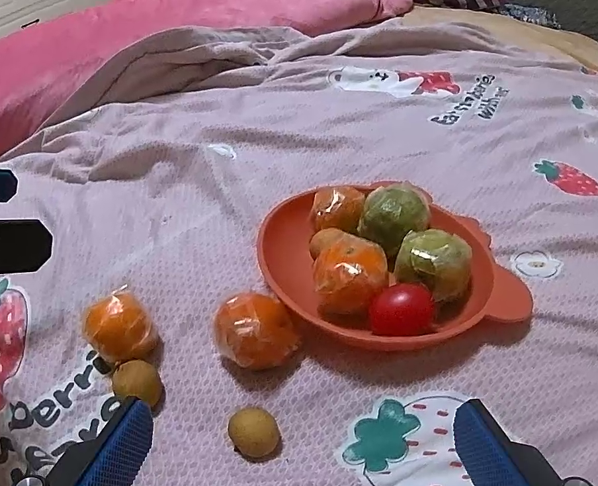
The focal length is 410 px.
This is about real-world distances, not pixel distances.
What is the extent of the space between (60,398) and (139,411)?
0.393 ft

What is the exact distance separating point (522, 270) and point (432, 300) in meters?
0.082

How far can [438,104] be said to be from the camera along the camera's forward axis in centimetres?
43.2

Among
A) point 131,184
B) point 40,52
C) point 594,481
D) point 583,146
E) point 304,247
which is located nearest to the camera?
point 594,481

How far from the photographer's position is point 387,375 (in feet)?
0.593

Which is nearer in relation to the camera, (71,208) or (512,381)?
(512,381)

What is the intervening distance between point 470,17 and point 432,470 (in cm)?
145.5

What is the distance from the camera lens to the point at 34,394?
0.593 feet

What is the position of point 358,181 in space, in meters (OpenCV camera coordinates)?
(0.046, -0.048, 0.311)

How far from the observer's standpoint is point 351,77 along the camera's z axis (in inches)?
19.24

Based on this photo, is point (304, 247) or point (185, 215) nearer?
point (304, 247)

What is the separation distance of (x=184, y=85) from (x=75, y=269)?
340mm

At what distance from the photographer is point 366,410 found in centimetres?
17.1

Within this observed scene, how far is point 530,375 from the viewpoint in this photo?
170mm

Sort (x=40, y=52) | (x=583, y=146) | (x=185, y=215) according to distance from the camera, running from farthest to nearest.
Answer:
(x=40, y=52) → (x=583, y=146) → (x=185, y=215)

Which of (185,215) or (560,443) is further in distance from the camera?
(185,215)

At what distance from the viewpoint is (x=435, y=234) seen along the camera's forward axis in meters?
0.211

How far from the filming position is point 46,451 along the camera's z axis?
15.3cm

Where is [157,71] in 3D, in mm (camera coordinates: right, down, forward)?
(-178, -223, 466)

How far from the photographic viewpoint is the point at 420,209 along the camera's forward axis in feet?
0.788

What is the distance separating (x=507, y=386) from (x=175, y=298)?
18.6 cm

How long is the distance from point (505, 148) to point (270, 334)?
29.9cm

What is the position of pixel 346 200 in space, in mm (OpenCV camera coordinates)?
(30, -27, 257)
